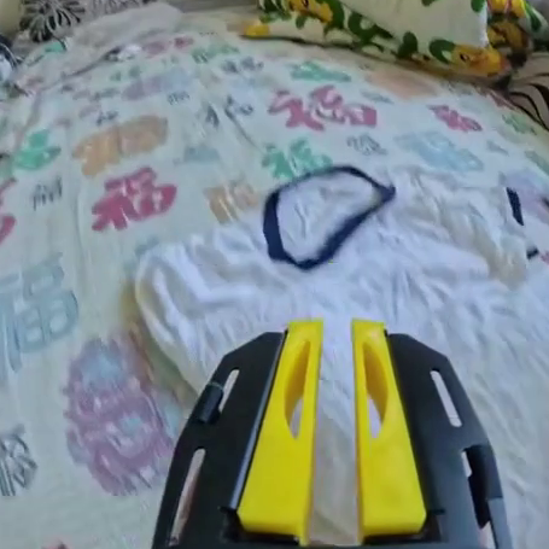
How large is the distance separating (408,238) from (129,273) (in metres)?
0.389

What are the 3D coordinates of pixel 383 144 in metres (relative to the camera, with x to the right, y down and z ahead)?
(0.206, -0.263, 0.626)

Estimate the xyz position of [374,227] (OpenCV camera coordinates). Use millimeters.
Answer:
(143, -70, 475)

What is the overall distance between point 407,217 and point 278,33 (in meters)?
1.022

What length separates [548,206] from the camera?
53.7cm

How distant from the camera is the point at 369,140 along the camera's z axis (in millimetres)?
632

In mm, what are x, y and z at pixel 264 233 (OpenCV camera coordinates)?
(-14, -56, 471)

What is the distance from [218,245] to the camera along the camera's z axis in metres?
0.461

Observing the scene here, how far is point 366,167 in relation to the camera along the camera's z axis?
0.569 meters

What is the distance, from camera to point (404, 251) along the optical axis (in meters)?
0.447

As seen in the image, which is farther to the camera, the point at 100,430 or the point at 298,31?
the point at 298,31

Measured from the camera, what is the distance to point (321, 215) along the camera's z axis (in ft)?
1.612

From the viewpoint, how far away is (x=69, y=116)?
0.798 m

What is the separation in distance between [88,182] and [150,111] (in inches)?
10.66

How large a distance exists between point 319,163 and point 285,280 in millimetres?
257

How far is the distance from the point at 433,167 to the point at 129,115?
2.264 feet

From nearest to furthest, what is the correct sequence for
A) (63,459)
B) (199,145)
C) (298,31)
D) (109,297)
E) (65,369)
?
(63,459) → (65,369) → (109,297) → (199,145) → (298,31)

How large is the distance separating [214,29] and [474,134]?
3.723ft

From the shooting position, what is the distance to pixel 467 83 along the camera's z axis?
97.6cm

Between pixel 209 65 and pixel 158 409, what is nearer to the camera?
pixel 158 409

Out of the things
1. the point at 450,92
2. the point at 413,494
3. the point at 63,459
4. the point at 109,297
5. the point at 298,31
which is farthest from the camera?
the point at 298,31

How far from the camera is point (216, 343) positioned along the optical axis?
0.372 m
